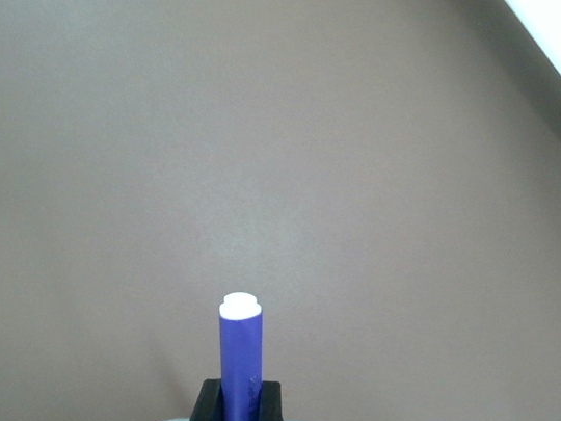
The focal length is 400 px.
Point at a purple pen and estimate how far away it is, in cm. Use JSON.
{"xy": [240, 312], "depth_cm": 13.8}
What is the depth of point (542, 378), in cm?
38.7
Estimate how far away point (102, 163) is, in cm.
36.7
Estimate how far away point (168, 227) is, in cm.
36.5
